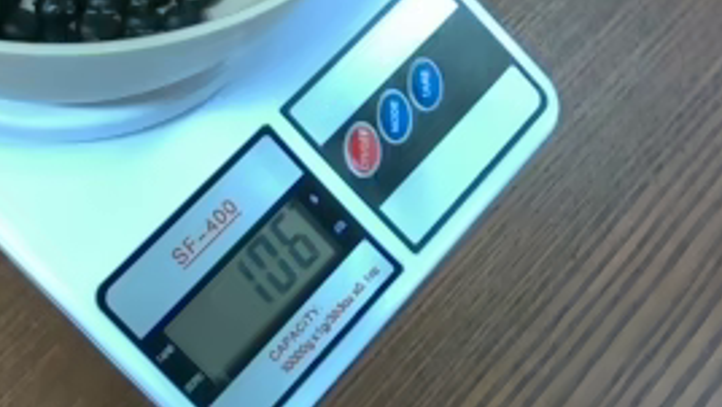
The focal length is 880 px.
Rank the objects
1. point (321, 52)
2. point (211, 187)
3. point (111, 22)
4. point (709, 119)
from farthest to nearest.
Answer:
point (709, 119), point (321, 52), point (211, 187), point (111, 22)

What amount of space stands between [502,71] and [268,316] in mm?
105

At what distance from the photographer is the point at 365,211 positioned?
0.818 ft

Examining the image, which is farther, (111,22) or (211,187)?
(211,187)

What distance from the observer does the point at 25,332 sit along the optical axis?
22.8 cm

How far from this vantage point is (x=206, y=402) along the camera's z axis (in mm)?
221

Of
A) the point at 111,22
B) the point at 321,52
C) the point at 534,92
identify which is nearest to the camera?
the point at 111,22

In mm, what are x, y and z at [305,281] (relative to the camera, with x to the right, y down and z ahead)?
(-16, 21, 238)

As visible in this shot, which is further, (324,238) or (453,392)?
(453,392)

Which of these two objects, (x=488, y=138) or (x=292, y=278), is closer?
(x=292, y=278)

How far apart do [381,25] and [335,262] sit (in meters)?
0.072

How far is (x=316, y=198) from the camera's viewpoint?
24.4 cm

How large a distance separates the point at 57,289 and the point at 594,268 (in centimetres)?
16.7

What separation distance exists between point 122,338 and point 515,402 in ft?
0.397

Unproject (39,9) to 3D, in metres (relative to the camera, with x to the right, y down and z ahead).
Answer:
(-0.076, -0.046, 0.199)

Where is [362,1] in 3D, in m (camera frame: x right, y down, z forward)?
(-0.001, -0.059, 0.262)

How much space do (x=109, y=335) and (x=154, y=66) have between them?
0.084 metres

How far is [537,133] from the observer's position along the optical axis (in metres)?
0.277

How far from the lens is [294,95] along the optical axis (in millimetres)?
247

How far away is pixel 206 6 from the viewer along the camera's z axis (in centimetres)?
21.9

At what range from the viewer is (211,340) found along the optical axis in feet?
0.738

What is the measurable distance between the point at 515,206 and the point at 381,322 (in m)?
0.067

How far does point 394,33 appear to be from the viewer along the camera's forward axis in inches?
10.37
